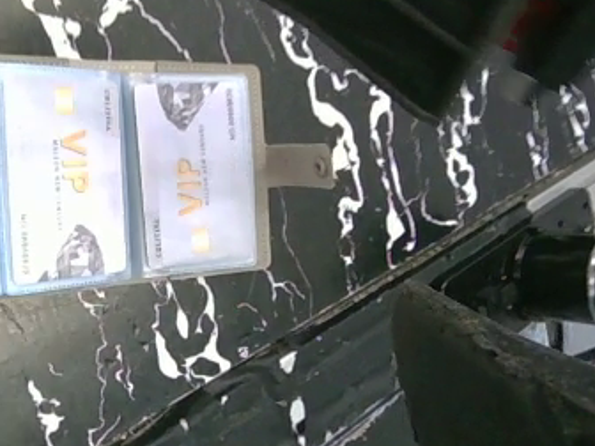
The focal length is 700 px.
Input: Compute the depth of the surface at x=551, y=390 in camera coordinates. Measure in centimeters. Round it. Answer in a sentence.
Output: From the look of it, the surface at x=551, y=390 is 9 cm from the camera.
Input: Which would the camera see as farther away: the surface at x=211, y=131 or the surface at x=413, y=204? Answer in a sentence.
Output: Between the surface at x=211, y=131 and the surface at x=413, y=204, the greater distance from the camera belongs to the surface at x=413, y=204.
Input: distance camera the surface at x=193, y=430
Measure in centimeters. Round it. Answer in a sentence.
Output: The depth of the surface at x=193, y=430 is 35 cm.
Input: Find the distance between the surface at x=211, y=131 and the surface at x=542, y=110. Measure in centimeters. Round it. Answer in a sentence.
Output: The distance of the surface at x=211, y=131 from the surface at x=542, y=110 is about 32 cm.
